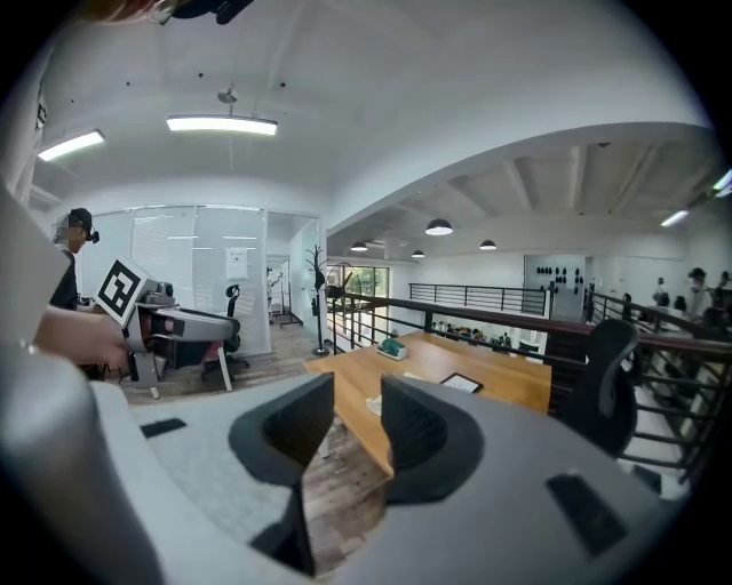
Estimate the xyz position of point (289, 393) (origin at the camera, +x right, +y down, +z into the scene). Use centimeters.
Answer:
(-3.1, 4.7, 7.2)

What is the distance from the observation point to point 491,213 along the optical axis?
14.475 ft

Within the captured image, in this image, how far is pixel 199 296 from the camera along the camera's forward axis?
2.046 meters

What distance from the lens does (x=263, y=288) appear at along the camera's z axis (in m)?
2.583

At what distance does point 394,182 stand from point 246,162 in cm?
236.3

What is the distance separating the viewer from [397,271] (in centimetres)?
784.5

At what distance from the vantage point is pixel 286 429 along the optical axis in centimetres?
6.2

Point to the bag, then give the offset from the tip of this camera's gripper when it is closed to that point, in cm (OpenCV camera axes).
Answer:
(373, 403), offset (6.9, 33.2, 43.6)

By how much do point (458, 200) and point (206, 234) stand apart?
5730 millimetres

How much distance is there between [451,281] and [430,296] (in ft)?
3.866

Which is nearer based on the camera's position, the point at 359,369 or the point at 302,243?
the point at 359,369

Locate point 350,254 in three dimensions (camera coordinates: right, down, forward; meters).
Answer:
(-0.184, -1.396, 6.066)

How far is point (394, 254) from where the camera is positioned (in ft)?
19.602

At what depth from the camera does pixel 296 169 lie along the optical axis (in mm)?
2532

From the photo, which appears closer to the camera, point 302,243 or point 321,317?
point 321,317

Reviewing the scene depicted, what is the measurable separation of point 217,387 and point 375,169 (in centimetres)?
321.4

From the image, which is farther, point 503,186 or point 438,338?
point 503,186

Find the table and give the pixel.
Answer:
(517, 383)

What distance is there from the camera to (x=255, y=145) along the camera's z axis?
2007mm
